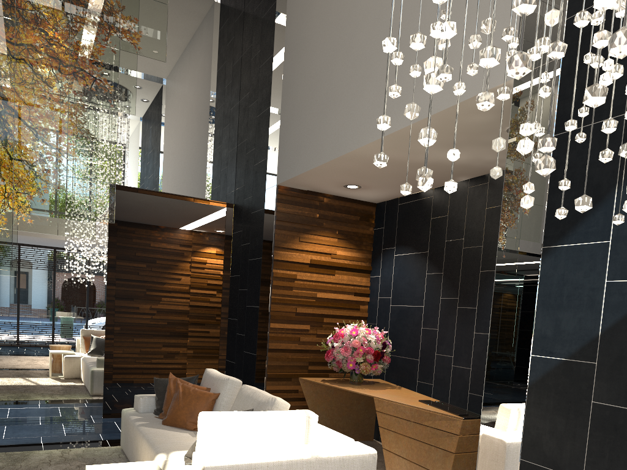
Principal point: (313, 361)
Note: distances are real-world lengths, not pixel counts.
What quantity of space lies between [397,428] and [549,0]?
10.0ft

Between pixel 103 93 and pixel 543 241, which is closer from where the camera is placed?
pixel 543 241

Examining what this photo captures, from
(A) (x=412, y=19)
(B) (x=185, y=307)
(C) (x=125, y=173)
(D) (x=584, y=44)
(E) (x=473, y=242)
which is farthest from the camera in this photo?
(B) (x=185, y=307)

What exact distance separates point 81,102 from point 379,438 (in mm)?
4685

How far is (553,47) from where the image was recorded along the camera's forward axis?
1.08m

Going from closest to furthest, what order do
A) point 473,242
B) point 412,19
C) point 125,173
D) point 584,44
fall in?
point 584,44
point 412,19
point 473,242
point 125,173

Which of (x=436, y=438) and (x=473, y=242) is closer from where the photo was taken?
(x=436, y=438)

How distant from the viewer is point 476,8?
10.4 ft

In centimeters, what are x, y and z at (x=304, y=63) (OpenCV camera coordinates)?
(-9, -292, 516)

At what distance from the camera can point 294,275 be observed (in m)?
5.89

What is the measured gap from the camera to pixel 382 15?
4.00 meters

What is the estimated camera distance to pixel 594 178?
97.3 inches

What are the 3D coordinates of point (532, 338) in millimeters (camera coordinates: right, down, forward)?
(1146, -121, 2763)

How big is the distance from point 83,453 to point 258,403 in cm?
220

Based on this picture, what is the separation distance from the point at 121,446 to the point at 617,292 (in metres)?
4.31

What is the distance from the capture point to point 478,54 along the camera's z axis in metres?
3.13

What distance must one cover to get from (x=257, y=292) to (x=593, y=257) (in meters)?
4.18

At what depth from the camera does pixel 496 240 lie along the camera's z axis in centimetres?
465

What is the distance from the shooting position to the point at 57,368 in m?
6.14

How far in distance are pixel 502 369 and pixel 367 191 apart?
340 centimetres

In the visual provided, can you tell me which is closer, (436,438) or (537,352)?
(537,352)

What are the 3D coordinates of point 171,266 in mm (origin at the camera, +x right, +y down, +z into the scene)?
(-2557, -1712, 9482)

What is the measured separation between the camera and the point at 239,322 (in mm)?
6651
